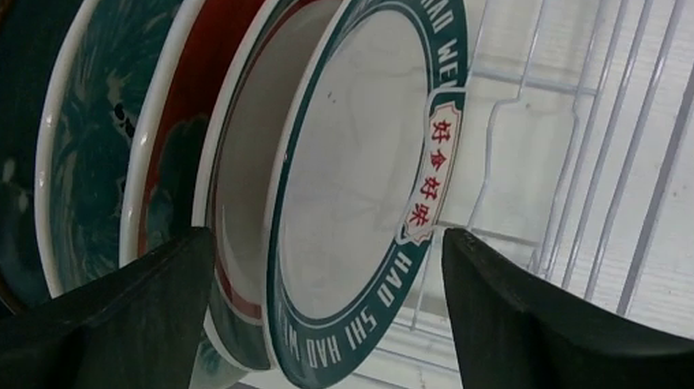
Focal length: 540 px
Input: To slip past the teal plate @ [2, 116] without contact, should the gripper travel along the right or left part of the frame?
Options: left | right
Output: right
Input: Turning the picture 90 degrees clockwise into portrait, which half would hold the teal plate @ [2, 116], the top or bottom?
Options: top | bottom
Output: top
